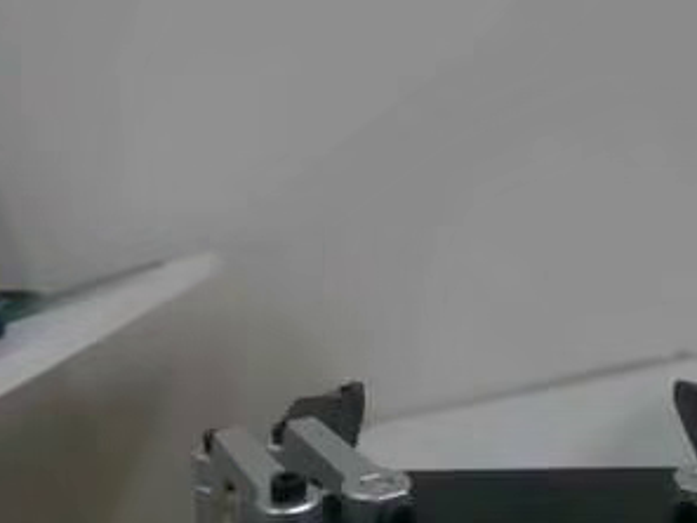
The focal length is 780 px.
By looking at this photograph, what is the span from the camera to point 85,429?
35.93 inches

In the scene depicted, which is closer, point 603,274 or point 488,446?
point 488,446

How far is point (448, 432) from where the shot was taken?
0.70m

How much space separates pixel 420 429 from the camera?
2.381ft

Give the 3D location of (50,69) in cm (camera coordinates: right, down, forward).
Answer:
(-29.3, -19.3, 82.1)

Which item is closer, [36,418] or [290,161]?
[290,161]

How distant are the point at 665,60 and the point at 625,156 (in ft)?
0.30

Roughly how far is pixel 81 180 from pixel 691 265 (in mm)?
610

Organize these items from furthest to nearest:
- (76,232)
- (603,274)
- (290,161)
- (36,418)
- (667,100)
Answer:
1. (36,418)
2. (76,232)
3. (290,161)
4. (603,274)
5. (667,100)

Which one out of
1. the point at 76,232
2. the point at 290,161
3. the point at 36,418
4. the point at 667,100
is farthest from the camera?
the point at 36,418

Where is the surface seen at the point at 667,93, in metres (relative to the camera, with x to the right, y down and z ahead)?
(0.280, -0.147, 0.638)

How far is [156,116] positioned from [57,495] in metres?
0.45

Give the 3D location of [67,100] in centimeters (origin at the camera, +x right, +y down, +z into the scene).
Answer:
(-27.7, -16.3, 82.4)

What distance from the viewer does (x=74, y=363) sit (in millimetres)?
897

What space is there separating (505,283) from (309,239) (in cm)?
19.6

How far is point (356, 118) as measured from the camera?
73.3cm

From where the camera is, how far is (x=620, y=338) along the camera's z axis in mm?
701

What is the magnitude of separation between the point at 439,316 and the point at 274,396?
7.79 inches

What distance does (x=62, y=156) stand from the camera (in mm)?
840

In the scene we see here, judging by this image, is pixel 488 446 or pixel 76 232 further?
pixel 76 232

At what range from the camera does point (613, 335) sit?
703 millimetres

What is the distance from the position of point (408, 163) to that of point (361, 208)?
0.211 ft

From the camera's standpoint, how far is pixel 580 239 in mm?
691
